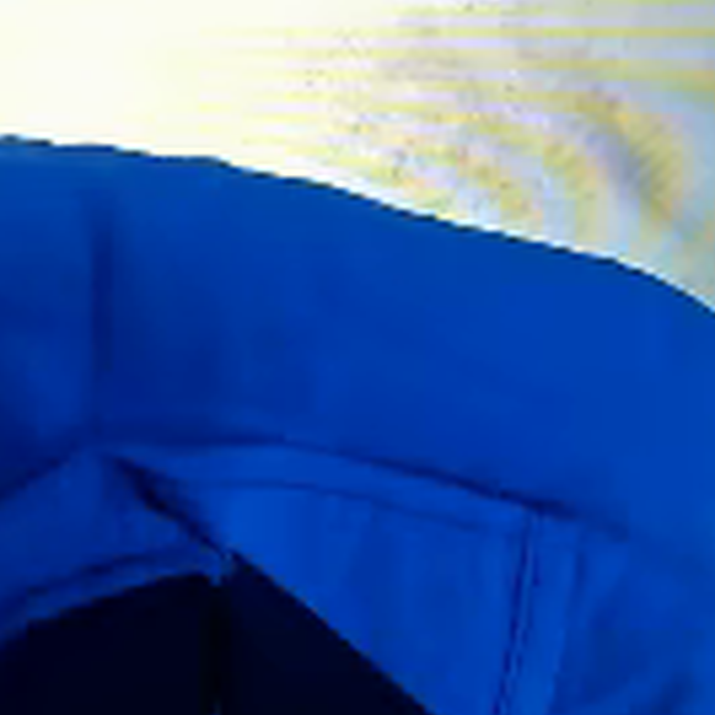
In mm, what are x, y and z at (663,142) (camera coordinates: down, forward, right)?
(-30, 183, 43)

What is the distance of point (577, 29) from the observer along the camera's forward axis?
173 millimetres

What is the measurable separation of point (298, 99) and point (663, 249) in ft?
0.198

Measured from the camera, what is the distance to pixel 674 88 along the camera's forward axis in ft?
0.594

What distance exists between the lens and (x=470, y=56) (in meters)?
0.169

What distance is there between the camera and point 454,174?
0.567 feet

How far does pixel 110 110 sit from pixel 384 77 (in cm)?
3.6

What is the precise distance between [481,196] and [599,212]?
0.019 m

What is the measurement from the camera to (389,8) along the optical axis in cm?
16.4

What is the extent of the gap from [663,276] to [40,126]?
9.3cm

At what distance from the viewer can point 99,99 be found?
15.3 cm

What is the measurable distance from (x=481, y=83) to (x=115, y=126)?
0.162 feet

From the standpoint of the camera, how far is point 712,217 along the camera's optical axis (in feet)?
0.619

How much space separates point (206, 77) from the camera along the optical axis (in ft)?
0.516

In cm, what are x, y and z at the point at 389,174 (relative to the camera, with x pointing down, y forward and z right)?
(-2.5, 17.0, 0.4)

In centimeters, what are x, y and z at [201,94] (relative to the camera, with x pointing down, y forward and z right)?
(-3.3, 15.8, -2.0)

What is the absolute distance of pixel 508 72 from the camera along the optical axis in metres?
0.172
